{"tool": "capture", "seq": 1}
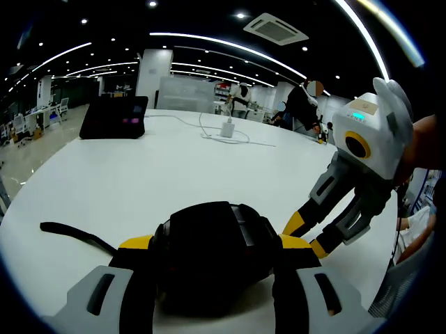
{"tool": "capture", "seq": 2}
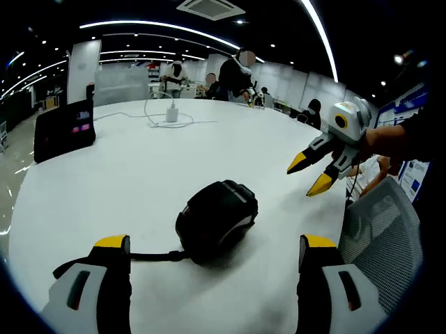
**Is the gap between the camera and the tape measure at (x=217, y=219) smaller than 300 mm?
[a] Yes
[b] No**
a

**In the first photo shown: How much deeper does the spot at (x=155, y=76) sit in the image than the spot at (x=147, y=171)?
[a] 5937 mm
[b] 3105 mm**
b

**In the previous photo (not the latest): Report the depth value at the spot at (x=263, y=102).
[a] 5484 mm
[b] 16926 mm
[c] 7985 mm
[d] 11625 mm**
a

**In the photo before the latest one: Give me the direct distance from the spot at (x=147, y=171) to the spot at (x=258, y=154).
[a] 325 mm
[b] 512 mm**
a

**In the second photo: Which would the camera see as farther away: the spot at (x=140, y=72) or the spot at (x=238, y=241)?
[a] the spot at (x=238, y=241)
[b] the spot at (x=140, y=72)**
b

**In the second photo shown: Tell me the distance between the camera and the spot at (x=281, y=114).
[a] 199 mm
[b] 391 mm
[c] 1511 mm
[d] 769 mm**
c

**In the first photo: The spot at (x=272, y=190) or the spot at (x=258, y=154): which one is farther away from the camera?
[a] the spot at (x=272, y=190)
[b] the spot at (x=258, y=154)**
b

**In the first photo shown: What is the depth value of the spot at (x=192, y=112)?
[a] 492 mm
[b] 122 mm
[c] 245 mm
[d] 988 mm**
d

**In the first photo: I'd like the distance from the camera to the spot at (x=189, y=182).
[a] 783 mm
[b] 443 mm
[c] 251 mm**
c

